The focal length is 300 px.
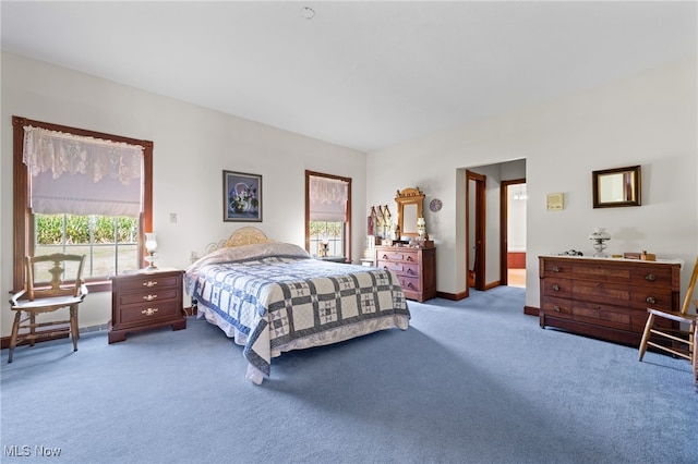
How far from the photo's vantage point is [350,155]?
6.40 metres

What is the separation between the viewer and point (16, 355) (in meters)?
2.80

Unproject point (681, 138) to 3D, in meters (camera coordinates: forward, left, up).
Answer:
(3.21, -3.52, 0.99)

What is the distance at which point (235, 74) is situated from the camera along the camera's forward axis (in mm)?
3432

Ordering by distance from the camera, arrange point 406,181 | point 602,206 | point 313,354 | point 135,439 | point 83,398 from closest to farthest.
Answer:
point 135,439, point 83,398, point 313,354, point 602,206, point 406,181

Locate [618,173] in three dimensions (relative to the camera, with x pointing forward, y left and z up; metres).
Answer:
(3.55, -3.17, 0.68)

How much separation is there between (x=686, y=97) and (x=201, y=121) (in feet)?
19.0

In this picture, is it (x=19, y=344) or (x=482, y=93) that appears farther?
(x=482, y=93)

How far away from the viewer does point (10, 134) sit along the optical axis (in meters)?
3.08

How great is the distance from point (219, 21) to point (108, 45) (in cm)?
127

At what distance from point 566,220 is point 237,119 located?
16.1 ft

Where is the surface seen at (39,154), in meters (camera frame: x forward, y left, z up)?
(3.21, 3.27, 0.83)

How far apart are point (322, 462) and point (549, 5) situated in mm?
3516

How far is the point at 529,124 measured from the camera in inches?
171

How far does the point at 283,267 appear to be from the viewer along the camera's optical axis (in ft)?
12.6

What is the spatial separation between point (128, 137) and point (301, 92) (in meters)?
2.22

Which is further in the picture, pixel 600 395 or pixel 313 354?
pixel 313 354

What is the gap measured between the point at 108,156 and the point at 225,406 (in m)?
3.34

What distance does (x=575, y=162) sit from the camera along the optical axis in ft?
12.8

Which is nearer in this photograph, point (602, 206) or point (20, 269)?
point (20, 269)

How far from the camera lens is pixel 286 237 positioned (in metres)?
5.27

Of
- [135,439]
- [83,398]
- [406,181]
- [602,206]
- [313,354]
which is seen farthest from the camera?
[406,181]

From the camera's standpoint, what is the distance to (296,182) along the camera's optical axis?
5422 millimetres
